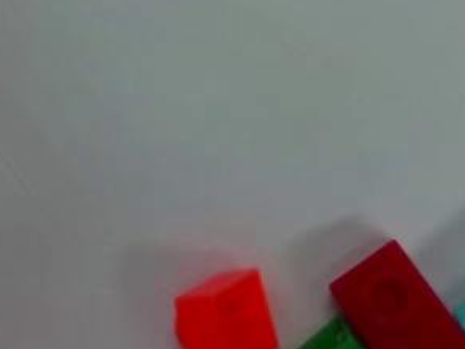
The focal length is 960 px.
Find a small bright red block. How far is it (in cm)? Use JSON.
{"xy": [224, 318], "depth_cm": 17.5}
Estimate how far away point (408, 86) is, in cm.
18.6
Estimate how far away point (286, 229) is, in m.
0.19
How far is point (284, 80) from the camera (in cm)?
18.7
